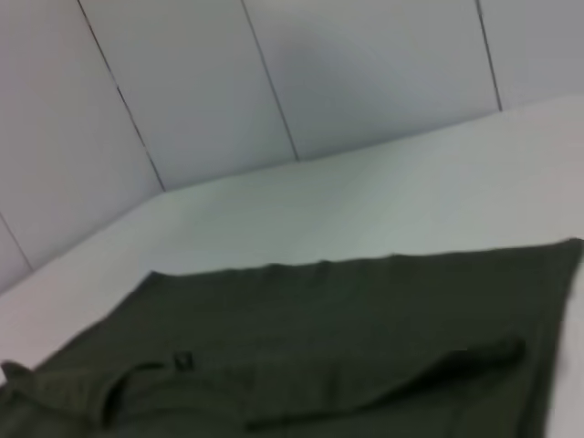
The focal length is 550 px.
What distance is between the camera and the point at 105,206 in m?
1.214

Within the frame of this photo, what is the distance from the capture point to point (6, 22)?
1.058m

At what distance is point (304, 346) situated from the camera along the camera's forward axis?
1.540 feet

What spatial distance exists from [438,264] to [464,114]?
0.519 meters

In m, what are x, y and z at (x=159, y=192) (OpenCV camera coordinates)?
(-0.335, -0.070, 1.347)

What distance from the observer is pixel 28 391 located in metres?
0.558

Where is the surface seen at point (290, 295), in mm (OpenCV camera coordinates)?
(-7, 77, 575)

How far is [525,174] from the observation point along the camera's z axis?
2.173ft

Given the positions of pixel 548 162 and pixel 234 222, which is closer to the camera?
pixel 548 162

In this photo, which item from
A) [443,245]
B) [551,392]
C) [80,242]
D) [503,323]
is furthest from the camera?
[80,242]

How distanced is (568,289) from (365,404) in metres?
0.180

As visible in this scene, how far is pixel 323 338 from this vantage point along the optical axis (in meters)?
0.471

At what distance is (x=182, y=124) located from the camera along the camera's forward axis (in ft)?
4.024

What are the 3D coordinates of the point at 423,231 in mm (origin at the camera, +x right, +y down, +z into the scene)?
(140, 12, 611)

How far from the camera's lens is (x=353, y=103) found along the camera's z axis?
40.68 inches

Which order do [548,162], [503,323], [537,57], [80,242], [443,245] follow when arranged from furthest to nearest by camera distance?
[80,242], [537,57], [548,162], [443,245], [503,323]

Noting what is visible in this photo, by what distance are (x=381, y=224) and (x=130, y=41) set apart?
0.785 metres

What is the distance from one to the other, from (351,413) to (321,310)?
157 millimetres

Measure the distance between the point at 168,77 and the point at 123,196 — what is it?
289 mm

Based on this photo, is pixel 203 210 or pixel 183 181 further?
pixel 183 181

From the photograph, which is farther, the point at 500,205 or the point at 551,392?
the point at 500,205

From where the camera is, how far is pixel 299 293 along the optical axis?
1.867ft

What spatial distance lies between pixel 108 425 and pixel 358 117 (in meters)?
0.740
